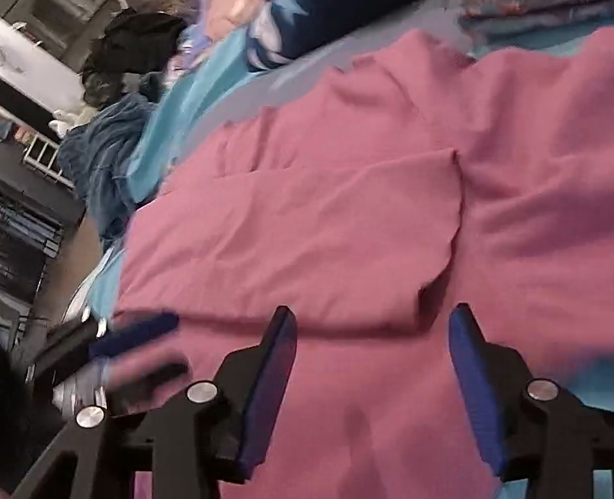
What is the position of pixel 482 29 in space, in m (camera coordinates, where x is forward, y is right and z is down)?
(0.176, 0.090, -0.117)

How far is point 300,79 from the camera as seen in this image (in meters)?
0.332

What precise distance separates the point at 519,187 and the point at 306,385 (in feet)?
0.397

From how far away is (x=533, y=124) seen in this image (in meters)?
0.138

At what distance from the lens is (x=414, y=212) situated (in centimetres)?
16.6

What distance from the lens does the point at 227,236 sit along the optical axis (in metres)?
0.276

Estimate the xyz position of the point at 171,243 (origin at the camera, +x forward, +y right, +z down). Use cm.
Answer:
(35.7, -12.6, -0.4)

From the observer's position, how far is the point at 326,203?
21.5 centimetres

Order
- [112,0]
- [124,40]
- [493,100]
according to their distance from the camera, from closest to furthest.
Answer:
[493,100] → [124,40] → [112,0]

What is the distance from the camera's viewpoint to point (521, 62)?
0.157 meters

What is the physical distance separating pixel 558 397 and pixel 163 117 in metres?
0.956

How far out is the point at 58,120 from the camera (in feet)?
9.122

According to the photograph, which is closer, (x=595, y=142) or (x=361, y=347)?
(x=595, y=142)

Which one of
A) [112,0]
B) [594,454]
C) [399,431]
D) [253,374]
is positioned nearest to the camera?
[594,454]

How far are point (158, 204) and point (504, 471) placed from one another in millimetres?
438

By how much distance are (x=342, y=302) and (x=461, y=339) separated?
73 millimetres

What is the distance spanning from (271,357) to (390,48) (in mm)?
200

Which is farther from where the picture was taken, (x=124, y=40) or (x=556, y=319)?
(x=124, y=40)

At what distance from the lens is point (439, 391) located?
0.126m

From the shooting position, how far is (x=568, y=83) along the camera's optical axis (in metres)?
0.127

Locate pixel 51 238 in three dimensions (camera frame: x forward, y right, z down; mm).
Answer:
(4164, -3140, -53)

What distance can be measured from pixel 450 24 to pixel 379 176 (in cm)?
12.8

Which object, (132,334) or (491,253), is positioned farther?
(132,334)
